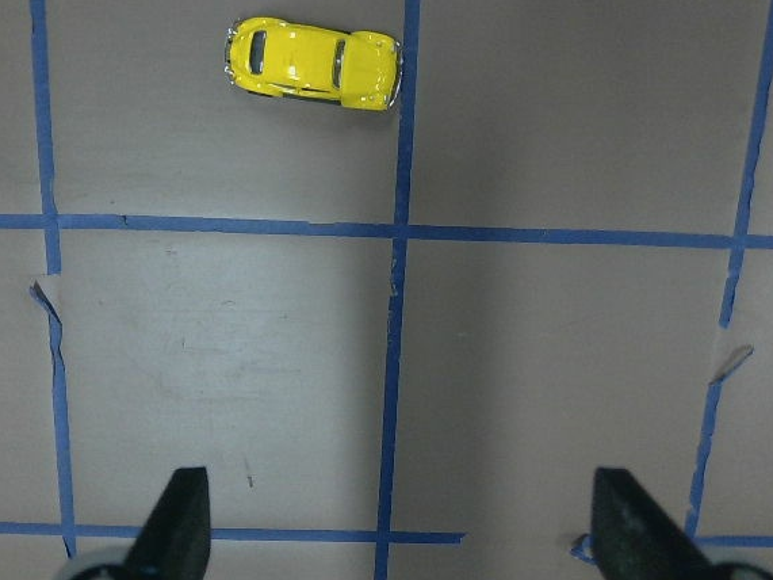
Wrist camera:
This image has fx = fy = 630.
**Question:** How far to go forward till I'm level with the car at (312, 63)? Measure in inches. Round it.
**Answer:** 10 inches from the fingertips.

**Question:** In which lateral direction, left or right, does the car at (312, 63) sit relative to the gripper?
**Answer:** From what I can see, left.

